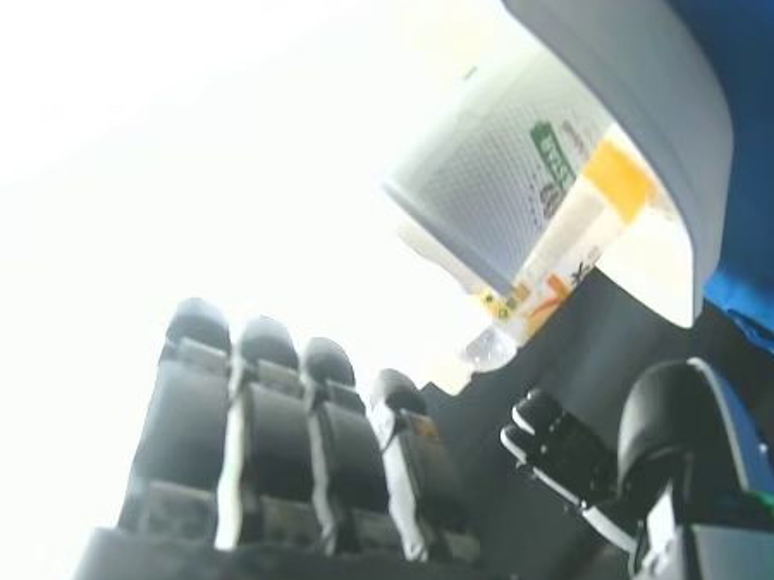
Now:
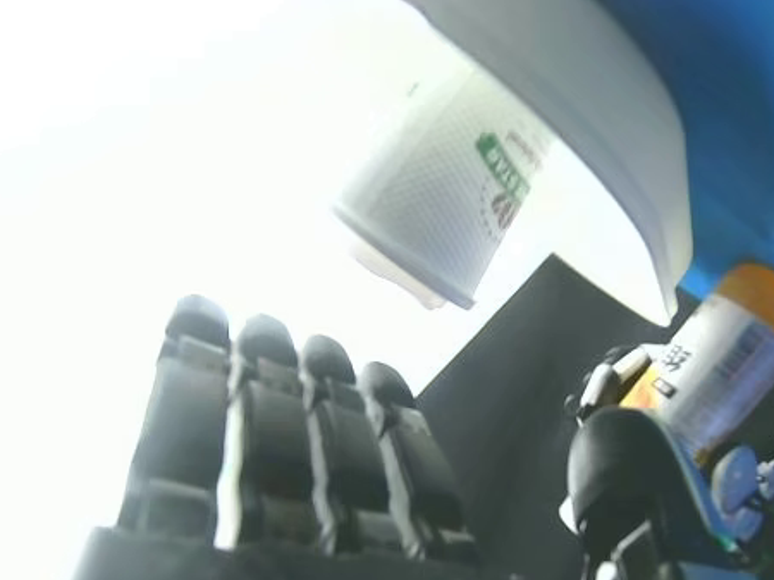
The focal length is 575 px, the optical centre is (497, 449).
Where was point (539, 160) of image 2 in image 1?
[588, 153]
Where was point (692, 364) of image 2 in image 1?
moved
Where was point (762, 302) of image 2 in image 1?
moved
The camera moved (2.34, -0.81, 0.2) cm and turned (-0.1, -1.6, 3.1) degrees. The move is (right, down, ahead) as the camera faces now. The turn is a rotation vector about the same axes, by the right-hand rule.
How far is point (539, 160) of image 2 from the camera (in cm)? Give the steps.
In image 1: (588, 153)
Lens distortion: small
With the camera's turn undone = (588, 153) rotated by (0.1, 1.6, -3.1) degrees = (588, 145)
Disparity in x = 588 - 539 = 49 px
Pixels from centre = 588 - 497 = 91 px
Depth = (focal length * move right - pixels from centre * move ahead) / disparity = (575 * 2.34 - 91 * 0.2) / 49 = (1345.5 - 18.2) / 49 = 1327.3 / 49 = 27.1 cm
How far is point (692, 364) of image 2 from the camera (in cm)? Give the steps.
In image 1: it moved, so can't triangulate
Depth: about 32.8 cm
